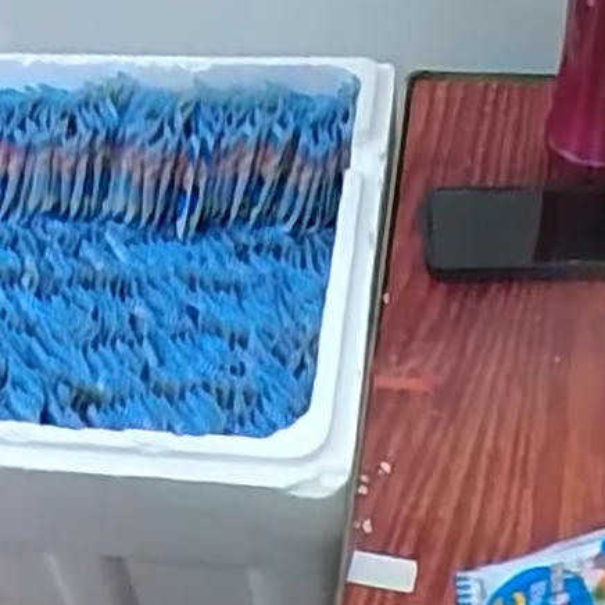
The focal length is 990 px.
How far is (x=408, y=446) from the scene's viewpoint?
546mm

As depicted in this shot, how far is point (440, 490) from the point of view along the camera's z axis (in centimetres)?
52.5

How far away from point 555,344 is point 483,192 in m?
0.13

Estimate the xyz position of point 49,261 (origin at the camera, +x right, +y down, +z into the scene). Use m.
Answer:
(-0.213, -0.035, 0.833)

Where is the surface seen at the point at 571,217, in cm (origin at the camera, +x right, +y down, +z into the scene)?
(18.1, -5.7, 66.6)

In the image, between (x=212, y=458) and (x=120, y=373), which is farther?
(x=120, y=373)

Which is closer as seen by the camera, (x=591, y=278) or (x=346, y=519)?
(x=346, y=519)

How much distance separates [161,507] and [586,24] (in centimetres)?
41.2

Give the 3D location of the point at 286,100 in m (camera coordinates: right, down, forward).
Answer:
(-0.013, -0.163, 0.797)

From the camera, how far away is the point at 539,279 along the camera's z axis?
2.060 feet

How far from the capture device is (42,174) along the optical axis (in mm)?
833

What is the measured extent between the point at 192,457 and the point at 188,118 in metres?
0.36

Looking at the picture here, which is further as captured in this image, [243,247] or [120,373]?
[243,247]

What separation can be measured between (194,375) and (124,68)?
278 mm

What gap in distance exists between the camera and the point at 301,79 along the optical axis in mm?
792

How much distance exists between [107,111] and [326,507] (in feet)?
1.38

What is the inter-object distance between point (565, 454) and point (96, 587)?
0.965 ft

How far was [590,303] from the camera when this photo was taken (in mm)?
613

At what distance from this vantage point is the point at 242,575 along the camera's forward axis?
1.912ft

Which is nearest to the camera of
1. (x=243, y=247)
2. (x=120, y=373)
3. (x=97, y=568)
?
(x=97, y=568)

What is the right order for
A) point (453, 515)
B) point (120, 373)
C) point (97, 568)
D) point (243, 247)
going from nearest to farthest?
point (453, 515) < point (97, 568) < point (120, 373) < point (243, 247)

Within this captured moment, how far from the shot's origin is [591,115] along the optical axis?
68.9cm

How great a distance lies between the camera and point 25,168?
0.83m
